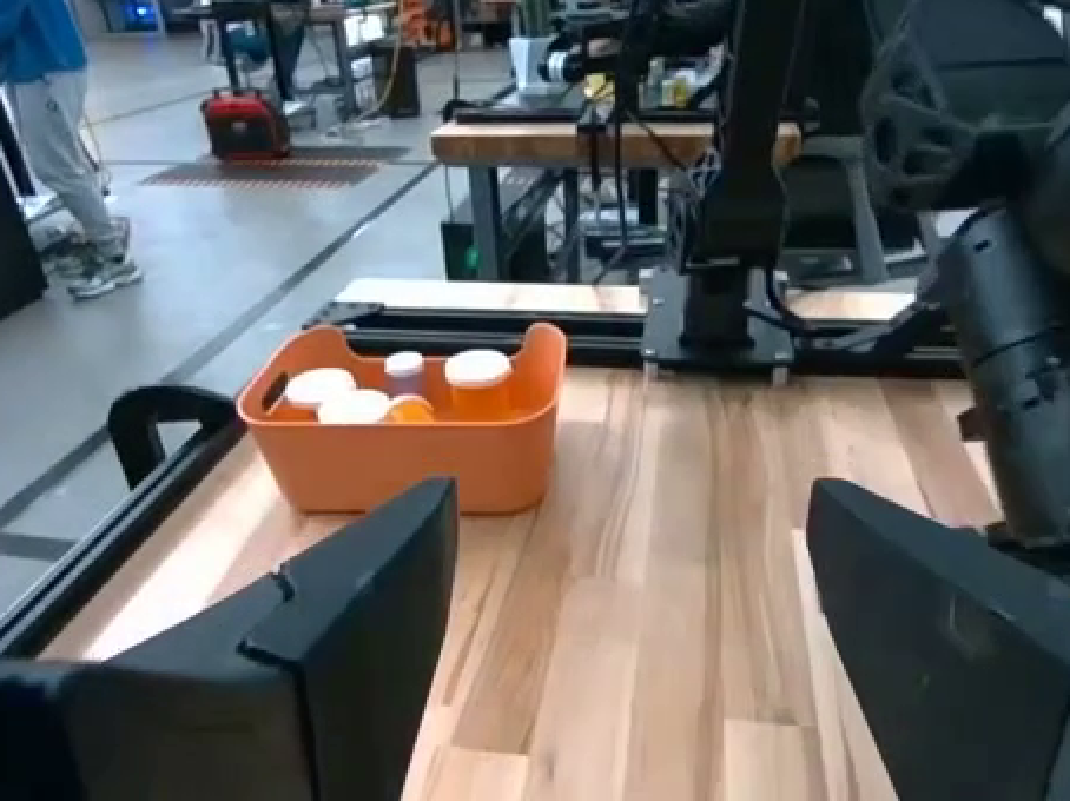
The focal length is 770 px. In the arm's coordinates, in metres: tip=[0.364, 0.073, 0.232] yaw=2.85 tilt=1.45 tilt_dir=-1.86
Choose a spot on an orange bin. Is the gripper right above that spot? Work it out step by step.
Orange bin: pixel (345, 467)
Where the gripper would land: below the picture
Offset right in the picture ≈ -0.163 m
Offset up in the picture ≈ 0.305 m
Picture right, in the arm's axes = (cos(yaw), sin(yaw)) = (cos(2.85), sin(2.85)) = (-0.958, 0.287)
Picture up, in the arm's axes = (-sin(yaw), cos(yaw)) = (-0.287, -0.958)
Move = offset right * picture right + offset up * picture up = -0.163 * (-0.958, 0.287) + 0.305 * (-0.287, -0.958) = (0.069, -0.339) m
Goal = tip + move = (0.364, 0.073) + (0.069, -0.339) = (0.433, -0.266) m
Length of the move = sqrt(0.069^2 + (-0.339)^2) = 0.346 m
Lined up (within 0.02 m)? 0.346 >= 0.02, so no
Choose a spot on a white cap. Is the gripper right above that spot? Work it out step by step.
White cap: pixel (481, 366)
Where the gripper would land: below the picture
Offset right in the picture ≈ -0.086 m
Offset up in the picture ≈ 0.391 m
Picture right, in the arm's axes = (cos(yaw), sin(yaw)) = (cos(2.85), sin(2.85)) = (-0.958, 0.287)
Picture up, in the arm's axes = (-sin(yaw), cos(yaw)) = (-0.287, -0.958)
Move = offset right * picture right + offset up * picture up = -0.086 * (-0.958, 0.287) + 0.391 * (-0.287, -0.958) = (-0.030, -0.399) m
Goal = tip + move = (0.364, 0.073) + (-0.030, -0.399) = (0.334, -0.326) m
Length of the move = sqrt((-0.030)^2 + (-0.399)^2) = 0.400 m
Lined up (within 0.02 m)? 0.400 >= 0.02, so no
